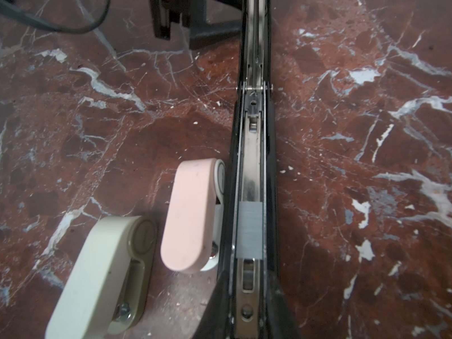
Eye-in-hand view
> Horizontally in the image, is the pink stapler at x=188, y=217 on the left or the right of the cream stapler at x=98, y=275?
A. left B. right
B. right
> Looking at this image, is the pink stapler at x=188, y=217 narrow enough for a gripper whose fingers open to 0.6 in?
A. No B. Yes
A. No
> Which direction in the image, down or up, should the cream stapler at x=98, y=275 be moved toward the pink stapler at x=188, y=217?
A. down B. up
B. up
